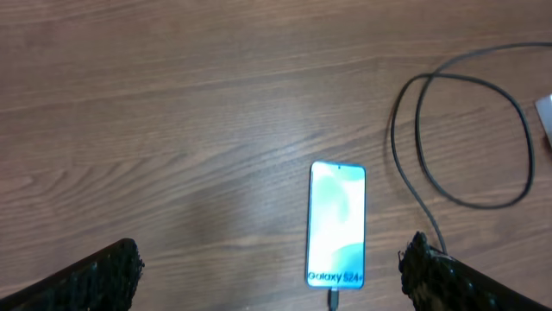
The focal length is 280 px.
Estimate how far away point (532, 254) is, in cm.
39.5
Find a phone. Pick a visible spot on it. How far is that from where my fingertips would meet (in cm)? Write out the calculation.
Where the fingertips would meet: at (273, 255), depth ~ 9.5 cm
Phone: at (334, 269), depth ~ 35.3 cm
Ahead = object depth - fingertip depth = 35.3 - 9.5 = 25.8 cm
Right of the fingertips ~ 7.4 cm
Down from the fingertips ~ 10.9 cm
Distance = sqrt(ahead**2 + right**2 + down**2) = sqrt(25.8**2 + 7.4**2 + 10.9**2) = 29.0 cm
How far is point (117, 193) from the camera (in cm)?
34.9
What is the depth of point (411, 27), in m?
0.440
